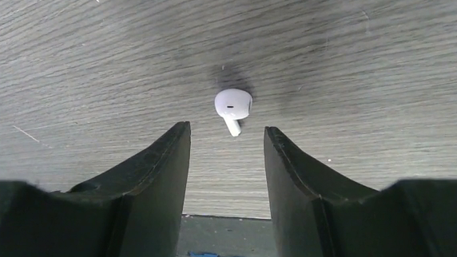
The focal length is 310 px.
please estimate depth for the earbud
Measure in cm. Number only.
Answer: 14.9
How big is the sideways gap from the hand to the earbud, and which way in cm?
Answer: right by 0.3
